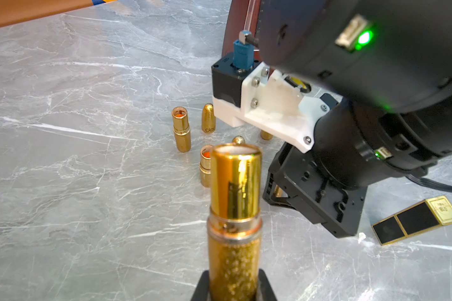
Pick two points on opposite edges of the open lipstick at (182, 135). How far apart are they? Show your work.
Physical size ≈ 5.7 cm
Edge pixels: (178, 106), (185, 152)
Apparent size = √((185 − 178)² + (152 − 106)²) = 47 px
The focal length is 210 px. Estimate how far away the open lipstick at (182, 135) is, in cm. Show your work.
Distance from the camera = focal length × physical size ÷ apparent size = 210 × 5.7 ÷ 47 = 25.5 cm
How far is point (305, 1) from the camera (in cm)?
6.7
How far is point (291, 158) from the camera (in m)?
0.149
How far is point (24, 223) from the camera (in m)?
0.210
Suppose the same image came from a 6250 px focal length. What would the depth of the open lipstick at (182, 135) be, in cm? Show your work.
Distance from the camera = focal length × physical size ÷ apparent size = 6250 × 5.7 ÷ 47 = 758.0 cm
